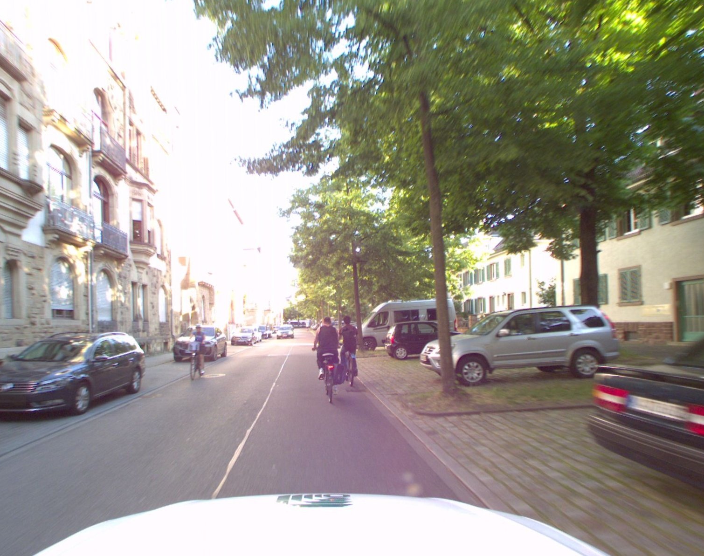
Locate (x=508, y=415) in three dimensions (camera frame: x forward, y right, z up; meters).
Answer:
(7.04, 2.35, -2.11)

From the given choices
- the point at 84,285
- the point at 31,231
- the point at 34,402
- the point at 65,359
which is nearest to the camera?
the point at 34,402

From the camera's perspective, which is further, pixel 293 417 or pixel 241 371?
pixel 241 371

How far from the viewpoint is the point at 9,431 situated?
253 inches

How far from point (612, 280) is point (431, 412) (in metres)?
17.2

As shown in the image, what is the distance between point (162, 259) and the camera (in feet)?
82.2

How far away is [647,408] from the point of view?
12.3ft

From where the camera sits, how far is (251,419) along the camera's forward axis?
279 inches

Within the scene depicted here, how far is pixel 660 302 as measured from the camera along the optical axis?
18.5 m

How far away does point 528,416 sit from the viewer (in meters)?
6.88

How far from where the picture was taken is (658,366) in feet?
13.8

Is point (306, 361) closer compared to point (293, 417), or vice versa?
point (293, 417)

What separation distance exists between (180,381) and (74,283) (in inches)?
247

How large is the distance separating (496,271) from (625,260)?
1910 centimetres

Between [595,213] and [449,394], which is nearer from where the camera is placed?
[449,394]

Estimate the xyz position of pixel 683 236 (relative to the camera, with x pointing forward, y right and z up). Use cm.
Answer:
(1759, 1161, 135)

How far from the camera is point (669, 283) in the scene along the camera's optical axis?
1804 cm

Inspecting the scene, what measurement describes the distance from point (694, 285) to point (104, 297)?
72.8ft

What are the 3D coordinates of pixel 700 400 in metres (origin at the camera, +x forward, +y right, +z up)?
(3.25, 2.33, -0.83)

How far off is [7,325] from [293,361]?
32.9 feet

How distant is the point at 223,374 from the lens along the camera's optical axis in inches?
555

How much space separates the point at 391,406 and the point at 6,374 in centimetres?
684

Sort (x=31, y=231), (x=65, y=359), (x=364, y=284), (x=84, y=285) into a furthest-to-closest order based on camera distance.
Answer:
(x=364, y=284), (x=84, y=285), (x=31, y=231), (x=65, y=359)
